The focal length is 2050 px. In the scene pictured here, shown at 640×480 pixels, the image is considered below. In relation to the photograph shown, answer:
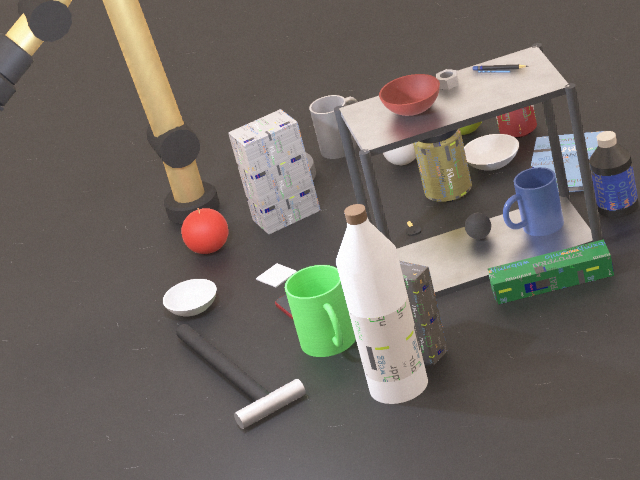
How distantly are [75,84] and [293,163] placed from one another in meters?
0.850

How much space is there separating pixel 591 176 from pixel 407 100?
0.308 meters

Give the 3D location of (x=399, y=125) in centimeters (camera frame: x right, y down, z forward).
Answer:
(12.0, -17.3, 310.4)

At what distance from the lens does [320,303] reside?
309.6 cm

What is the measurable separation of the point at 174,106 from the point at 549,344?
0.830m

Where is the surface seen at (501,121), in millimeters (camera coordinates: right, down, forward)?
(315, -206, 3566)

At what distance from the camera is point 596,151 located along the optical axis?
326.2 cm

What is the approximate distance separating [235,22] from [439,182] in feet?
3.141

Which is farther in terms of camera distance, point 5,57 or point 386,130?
point 5,57

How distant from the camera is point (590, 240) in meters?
3.234

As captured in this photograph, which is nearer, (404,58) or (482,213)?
(482,213)

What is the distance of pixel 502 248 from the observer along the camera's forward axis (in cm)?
327.1

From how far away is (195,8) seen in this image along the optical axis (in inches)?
170.60

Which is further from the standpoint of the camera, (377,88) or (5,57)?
(377,88)

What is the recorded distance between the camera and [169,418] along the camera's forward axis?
122.13 inches

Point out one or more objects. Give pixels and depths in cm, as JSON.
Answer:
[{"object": "hammer", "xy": [242, 380], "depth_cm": 310.1}]

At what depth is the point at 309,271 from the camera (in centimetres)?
316.7

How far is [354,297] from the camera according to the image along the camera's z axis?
291.9 cm
